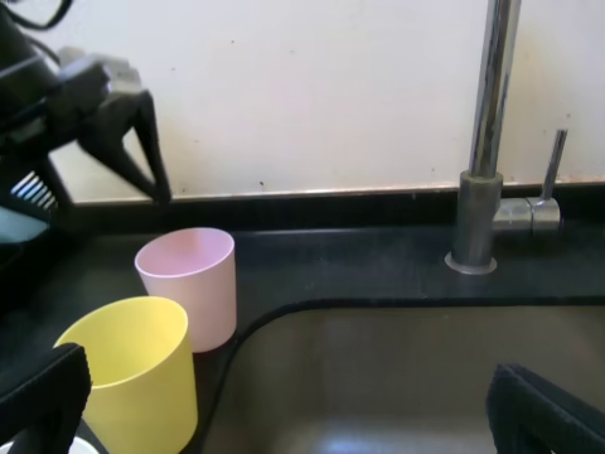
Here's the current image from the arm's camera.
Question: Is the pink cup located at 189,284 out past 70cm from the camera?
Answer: No

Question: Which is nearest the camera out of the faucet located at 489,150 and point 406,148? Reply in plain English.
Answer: The faucet located at 489,150 sits closer.

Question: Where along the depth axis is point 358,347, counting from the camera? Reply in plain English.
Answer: 37.0cm.

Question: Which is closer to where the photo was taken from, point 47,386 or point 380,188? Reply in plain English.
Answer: I'd say point 47,386.

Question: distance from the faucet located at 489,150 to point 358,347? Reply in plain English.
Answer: Looks like 22.0cm.

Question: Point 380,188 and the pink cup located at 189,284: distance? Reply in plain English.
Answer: About 31.4cm.

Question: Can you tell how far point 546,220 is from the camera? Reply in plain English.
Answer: Estimated at 42.4cm.

